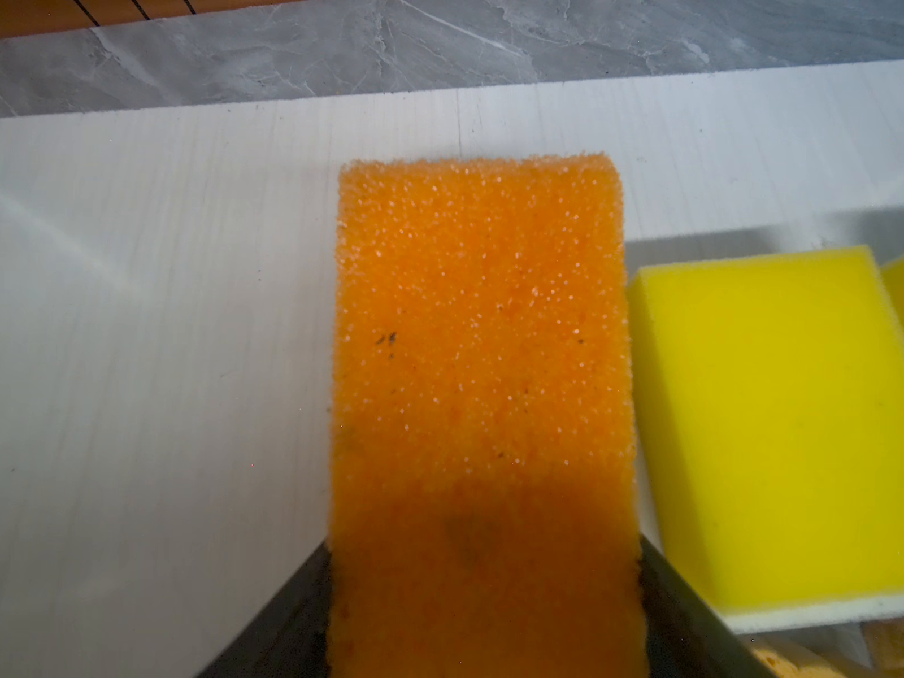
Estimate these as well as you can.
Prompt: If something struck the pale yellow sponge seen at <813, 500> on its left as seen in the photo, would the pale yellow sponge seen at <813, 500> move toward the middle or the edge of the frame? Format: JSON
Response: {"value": "the edge"}

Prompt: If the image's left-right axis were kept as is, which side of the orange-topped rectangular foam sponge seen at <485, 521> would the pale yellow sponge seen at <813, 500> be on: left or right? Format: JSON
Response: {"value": "right"}

